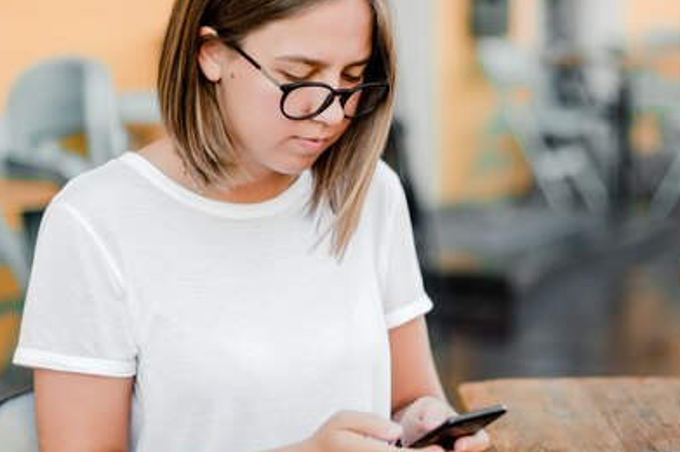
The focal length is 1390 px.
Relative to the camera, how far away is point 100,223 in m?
1.44

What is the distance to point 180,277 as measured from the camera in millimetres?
1466

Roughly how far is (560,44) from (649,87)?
74 cm

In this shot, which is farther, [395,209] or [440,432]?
[395,209]

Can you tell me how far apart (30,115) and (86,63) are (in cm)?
24

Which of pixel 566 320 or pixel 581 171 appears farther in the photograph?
pixel 581 171

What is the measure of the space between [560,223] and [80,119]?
3541 mm

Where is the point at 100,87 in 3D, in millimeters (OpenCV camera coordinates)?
(-742, -428, 4315)

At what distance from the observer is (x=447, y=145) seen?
796cm

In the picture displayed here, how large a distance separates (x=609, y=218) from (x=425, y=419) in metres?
6.20

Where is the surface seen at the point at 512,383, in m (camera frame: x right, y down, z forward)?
(0.22, 0.21, 1.80)

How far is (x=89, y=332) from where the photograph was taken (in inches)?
55.1

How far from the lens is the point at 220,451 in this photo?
1.50m

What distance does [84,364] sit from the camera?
54.8 inches

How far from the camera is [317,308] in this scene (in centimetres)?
154

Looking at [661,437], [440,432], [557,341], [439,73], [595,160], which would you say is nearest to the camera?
[440,432]

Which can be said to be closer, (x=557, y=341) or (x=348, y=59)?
(x=348, y=59)

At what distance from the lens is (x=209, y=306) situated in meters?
1.47

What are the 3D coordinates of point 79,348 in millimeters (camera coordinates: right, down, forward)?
(-260, 122, 1394)

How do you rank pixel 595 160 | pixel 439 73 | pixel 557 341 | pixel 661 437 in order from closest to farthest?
pixel 661 437 → pixel 557 341 → pixel 439 73 → pixel 595 160

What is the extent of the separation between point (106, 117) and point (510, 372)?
1.64m

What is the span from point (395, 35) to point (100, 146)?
2.84 meters

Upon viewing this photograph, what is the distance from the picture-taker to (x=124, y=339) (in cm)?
142
